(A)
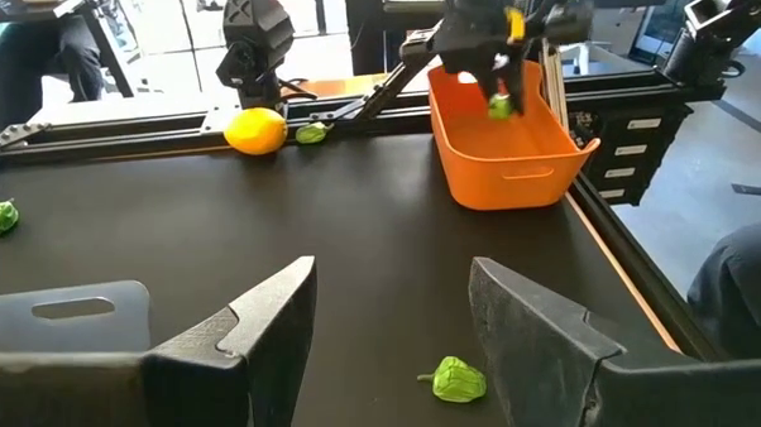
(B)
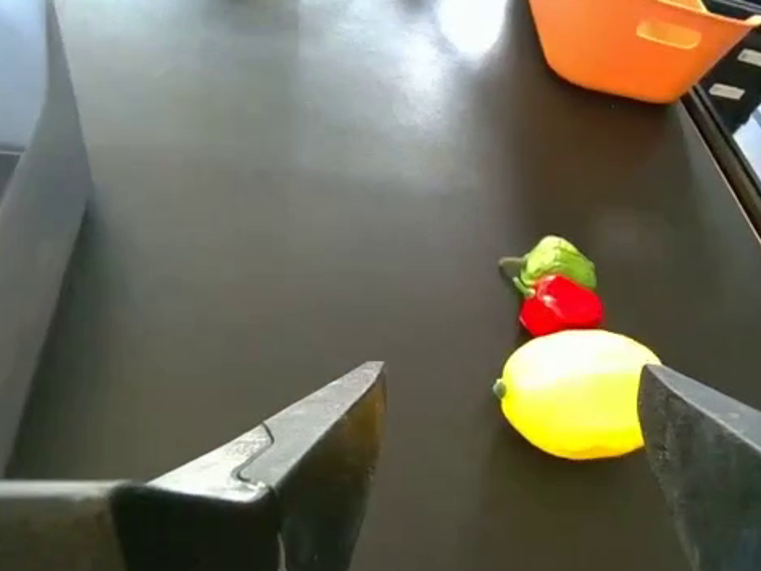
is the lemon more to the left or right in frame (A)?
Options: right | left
left
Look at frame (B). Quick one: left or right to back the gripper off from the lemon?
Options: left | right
left
